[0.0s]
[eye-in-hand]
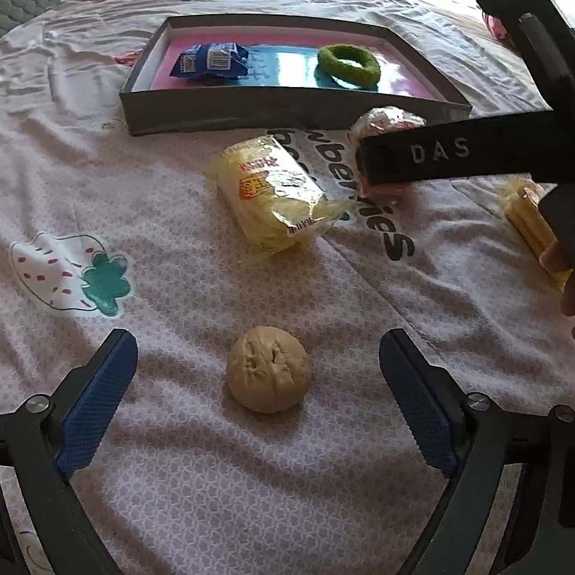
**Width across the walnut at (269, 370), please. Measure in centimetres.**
3.2 cm

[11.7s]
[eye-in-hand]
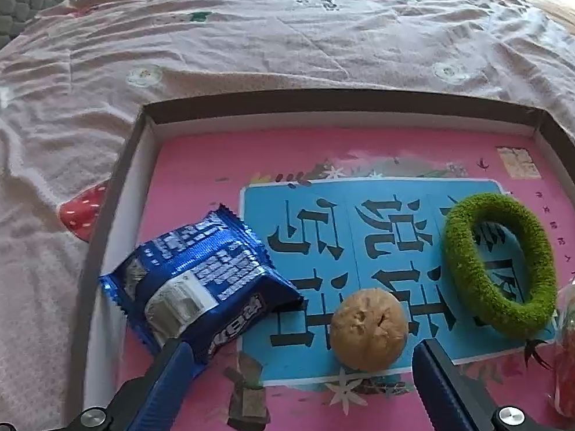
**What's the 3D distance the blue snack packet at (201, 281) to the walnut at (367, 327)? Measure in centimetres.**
7.1 cm

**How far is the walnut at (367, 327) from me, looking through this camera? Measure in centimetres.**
13.7 cm

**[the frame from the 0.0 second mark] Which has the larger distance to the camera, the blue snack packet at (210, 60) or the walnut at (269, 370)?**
the blue snack packet

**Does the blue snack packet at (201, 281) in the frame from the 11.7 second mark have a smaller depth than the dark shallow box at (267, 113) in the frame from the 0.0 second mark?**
yep

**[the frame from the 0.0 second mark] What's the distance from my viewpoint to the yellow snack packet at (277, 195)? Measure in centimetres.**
16.2 cm

